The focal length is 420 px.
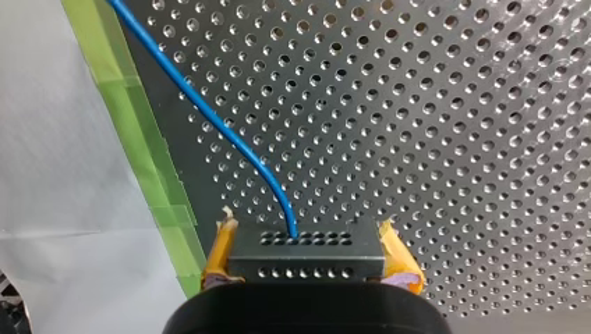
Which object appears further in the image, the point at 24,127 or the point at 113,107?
the point at 24,127

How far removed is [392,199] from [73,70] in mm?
293

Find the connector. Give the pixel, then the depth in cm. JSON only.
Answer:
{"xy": [307, 253], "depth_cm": 11.0}

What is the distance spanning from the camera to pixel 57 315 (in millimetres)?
546

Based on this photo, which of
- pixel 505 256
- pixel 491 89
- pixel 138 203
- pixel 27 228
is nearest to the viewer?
pixel 491 89

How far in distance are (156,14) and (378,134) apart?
0.631 feet

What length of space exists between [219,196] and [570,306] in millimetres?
356

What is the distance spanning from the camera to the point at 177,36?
32.0 centimetres

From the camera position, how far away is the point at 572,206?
1.149ft

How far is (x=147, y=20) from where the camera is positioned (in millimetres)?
317

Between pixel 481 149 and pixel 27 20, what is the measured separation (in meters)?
0.374

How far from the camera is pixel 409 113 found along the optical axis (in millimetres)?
327

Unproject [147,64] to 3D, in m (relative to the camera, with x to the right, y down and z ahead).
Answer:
(-0.120, -0.091, 0.336)

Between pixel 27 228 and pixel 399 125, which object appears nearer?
pixel 399 125

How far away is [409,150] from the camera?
343 mm

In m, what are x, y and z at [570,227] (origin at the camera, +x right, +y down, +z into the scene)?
(0.234, 0.042, 0.361)

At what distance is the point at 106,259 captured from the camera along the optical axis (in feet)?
1.543

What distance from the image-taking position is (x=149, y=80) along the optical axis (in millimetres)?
342
